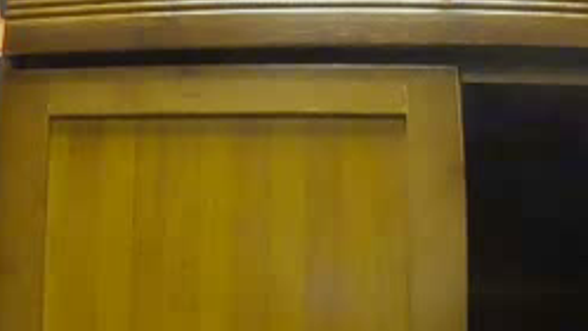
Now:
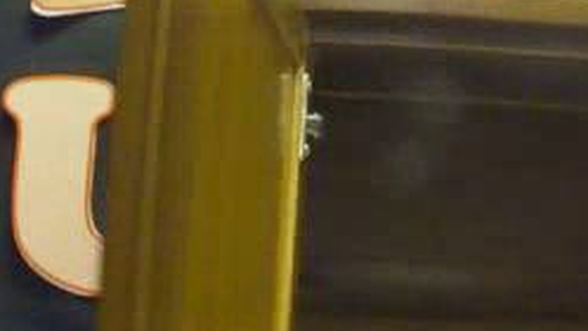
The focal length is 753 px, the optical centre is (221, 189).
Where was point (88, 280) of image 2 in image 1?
out of view
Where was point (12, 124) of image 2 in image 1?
out of view
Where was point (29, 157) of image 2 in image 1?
out of view
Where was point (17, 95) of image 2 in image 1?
out of view
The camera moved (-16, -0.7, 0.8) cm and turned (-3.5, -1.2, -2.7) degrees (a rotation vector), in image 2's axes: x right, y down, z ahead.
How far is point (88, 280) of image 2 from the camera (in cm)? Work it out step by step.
Same point in image 1: out of view, so can't triangulate
Depth by eye ≈ 95.8 cm
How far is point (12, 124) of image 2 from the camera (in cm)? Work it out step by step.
Same point in image 1: out of view, so can't triangulate
Depth by eye ≈ 100.6 cm
